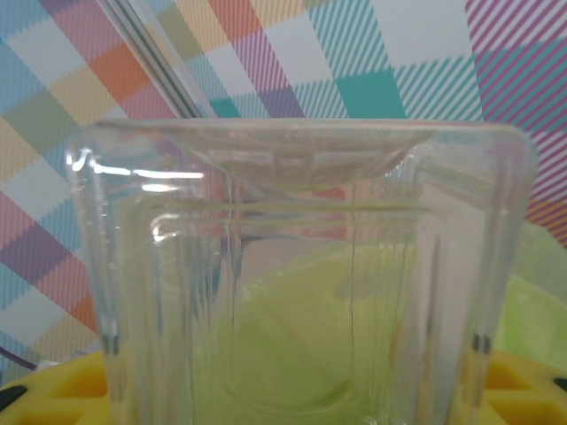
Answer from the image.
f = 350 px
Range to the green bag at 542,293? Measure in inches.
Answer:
6.9 inches
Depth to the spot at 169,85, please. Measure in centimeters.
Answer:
73.9 centimeters
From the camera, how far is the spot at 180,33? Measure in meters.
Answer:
0.618 meters
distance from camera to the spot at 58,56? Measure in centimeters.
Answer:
62.2 centimeters
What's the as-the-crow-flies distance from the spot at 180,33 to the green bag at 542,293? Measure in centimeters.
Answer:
65.2 centimeters
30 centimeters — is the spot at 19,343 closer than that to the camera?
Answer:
nope
